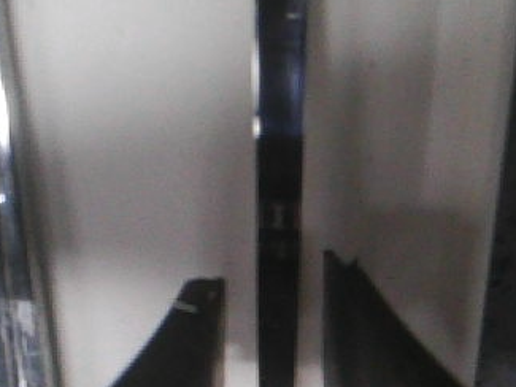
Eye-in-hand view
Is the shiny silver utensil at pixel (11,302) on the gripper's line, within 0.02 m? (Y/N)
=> N.
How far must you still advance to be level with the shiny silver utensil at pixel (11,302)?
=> 0.015 m.
